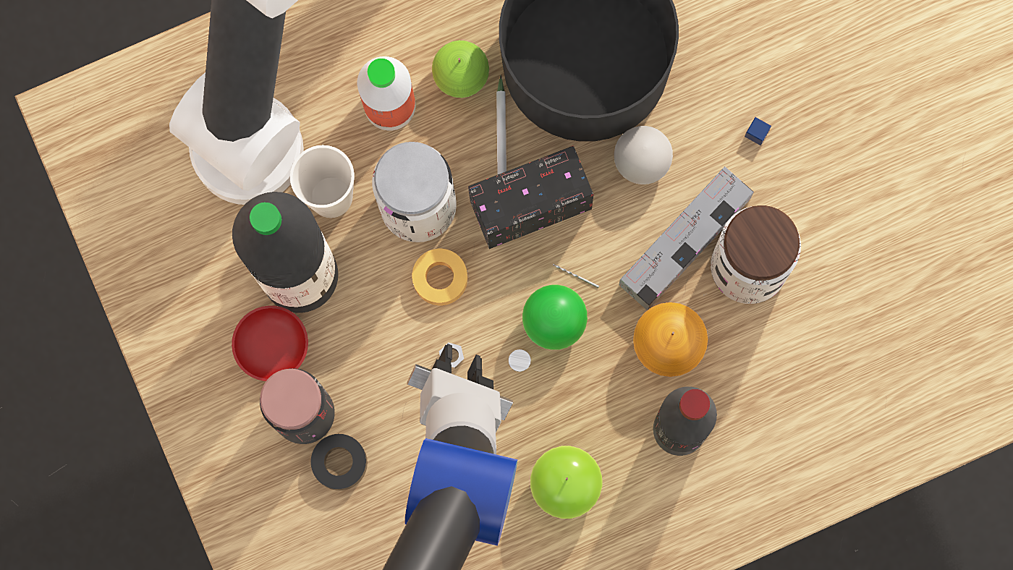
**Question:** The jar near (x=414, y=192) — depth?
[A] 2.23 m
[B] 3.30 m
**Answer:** [A] 2.23 m

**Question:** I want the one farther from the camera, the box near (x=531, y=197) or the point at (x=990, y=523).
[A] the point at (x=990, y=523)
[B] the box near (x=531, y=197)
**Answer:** [A] the point at (x=990, y=523)

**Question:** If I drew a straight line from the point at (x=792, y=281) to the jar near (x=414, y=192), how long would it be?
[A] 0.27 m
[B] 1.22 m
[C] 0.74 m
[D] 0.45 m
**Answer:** [D] 0.45 m

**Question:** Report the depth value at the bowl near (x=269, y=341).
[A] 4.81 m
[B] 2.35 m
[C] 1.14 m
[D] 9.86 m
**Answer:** [B] 2.35 m

